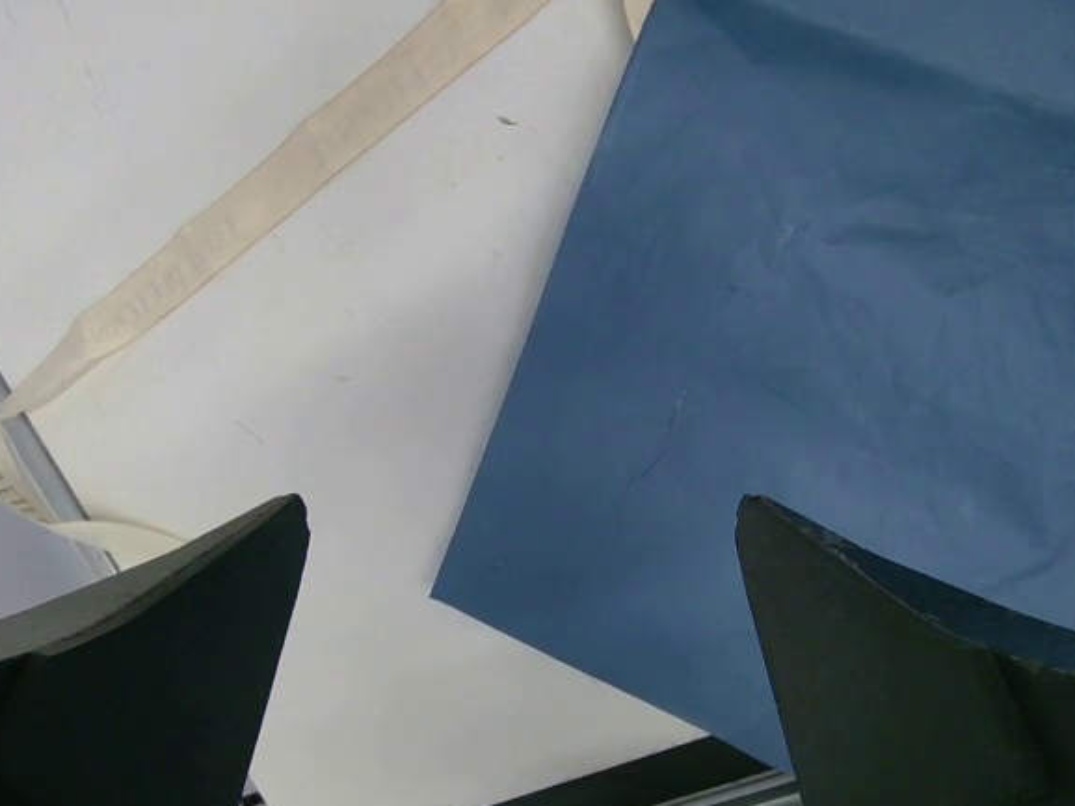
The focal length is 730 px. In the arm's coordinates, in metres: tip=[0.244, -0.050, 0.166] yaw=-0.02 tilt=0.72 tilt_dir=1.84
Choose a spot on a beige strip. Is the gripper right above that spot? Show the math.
Beige strip: pixel (491, 2)
Spot straight below the gripper: (623, 408)
Error right in the picture ≈ -0.050 m
Error up in the picture ≈ 0.150 m
Picture right, in the arm's axes = (cos(yaw), sin(yaw)) = (cos(-0.02), sin(-0.02)) = (1.000, -0.020)
Picture up, in the arm's axes = (-sin(yaw), cos(yaw)) = (0.020, 1.000)
Move = error right * picture right + error up * picture up = -0.050 * (1.000, -0.020) + 0.150 * (0.020, 1.000) = (-0.047, 0.151) m
Goal = tip + move = (0.244, -0.050) + (-0.047, 0.151) = (0.197, 0.101) m
Distance to move = sqrt((-0.047)^2 + 0.151^2) = 0.158 m
Lined up (within 0.02 m)? 0.158 >= 0.02, so no
